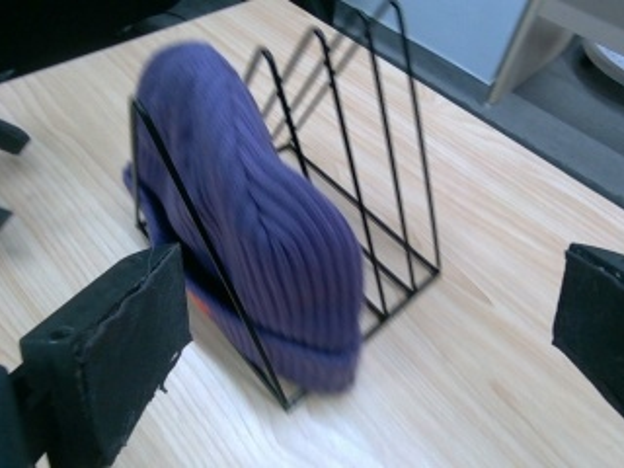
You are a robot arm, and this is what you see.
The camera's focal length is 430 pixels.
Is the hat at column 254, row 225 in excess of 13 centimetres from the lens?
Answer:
yes
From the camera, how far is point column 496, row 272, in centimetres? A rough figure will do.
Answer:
The depth is 34 centimetres.
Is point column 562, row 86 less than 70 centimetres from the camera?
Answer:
no
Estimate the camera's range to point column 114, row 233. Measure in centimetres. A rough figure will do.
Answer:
Somewhere near 35 centimetres.
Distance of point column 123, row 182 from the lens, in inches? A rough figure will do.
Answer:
14 inches from the camera.
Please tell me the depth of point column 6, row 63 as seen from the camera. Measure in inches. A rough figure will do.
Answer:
50 inches, roughly.
